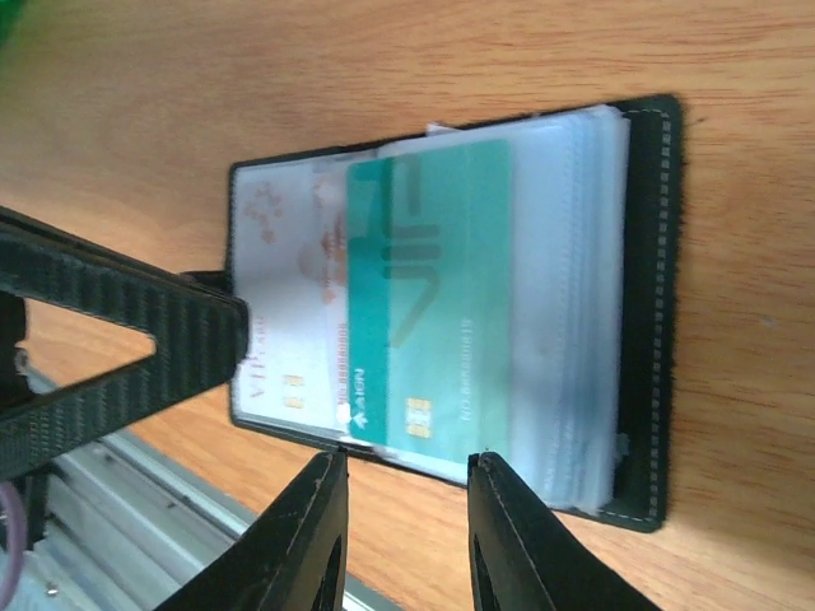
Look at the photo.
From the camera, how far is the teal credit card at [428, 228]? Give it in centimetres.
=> 13.8 centimetres
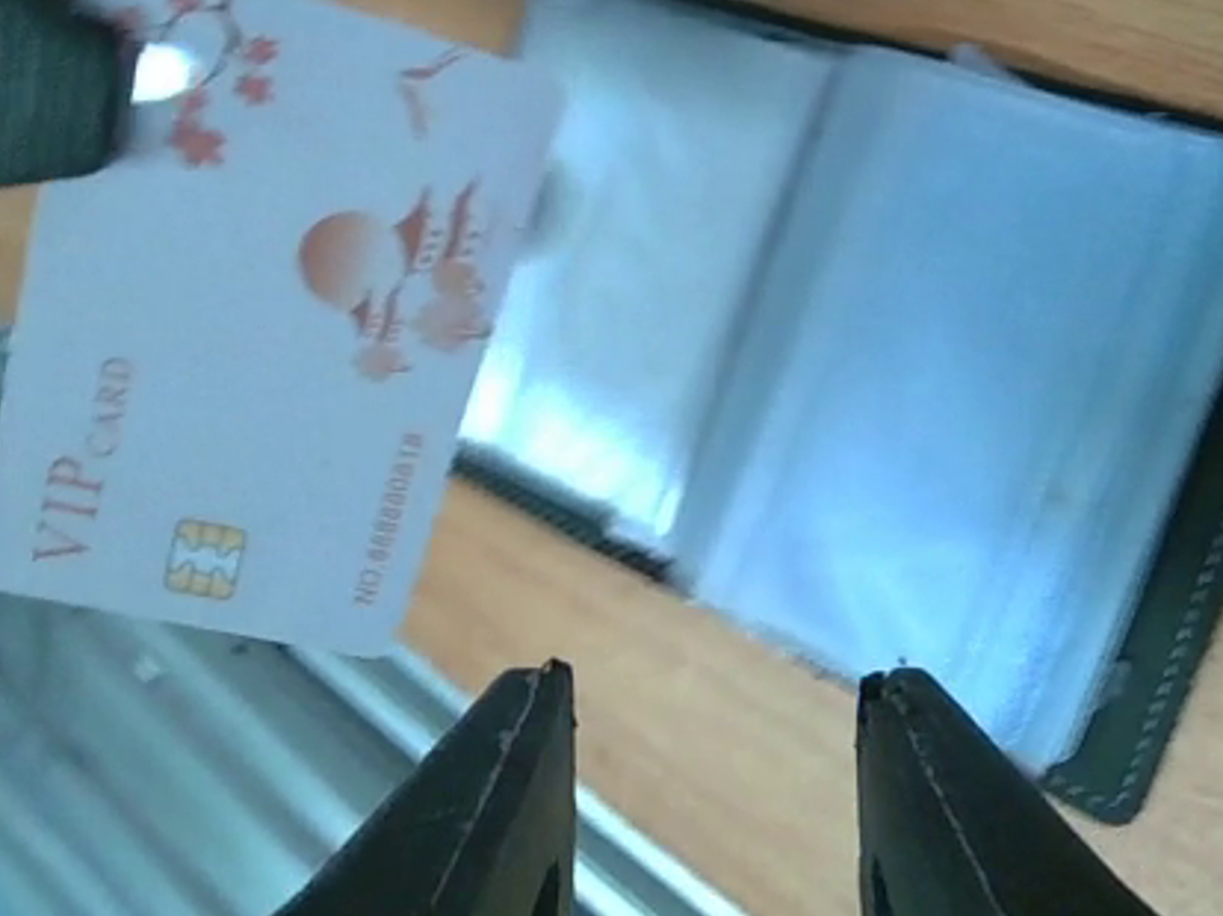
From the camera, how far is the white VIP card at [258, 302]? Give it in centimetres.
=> 13.9 centimetres
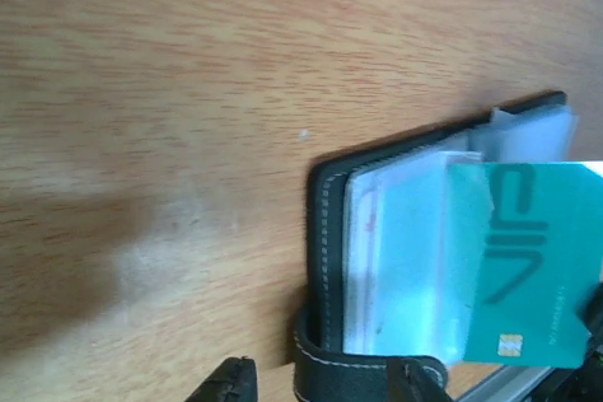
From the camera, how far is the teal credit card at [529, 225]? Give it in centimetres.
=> 16.7 centimetres
